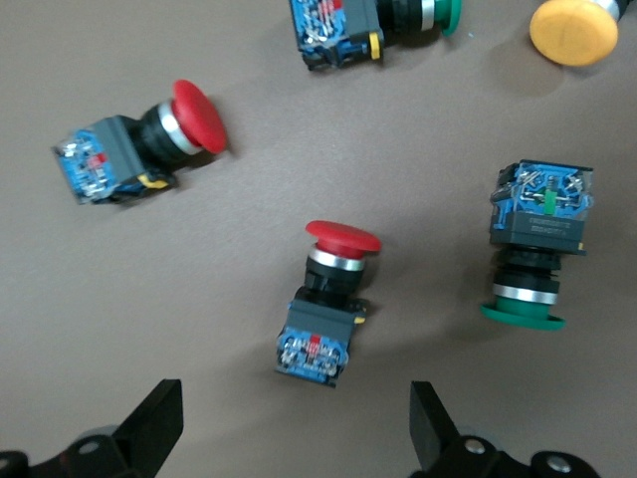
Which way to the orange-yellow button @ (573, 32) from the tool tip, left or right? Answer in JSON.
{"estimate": "right"}
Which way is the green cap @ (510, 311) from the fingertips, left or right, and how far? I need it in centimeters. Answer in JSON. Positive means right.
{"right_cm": 10.2}
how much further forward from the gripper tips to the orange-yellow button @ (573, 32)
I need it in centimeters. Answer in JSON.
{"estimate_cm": 2.4}
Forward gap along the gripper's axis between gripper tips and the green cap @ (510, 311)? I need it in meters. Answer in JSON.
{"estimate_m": 0.025}
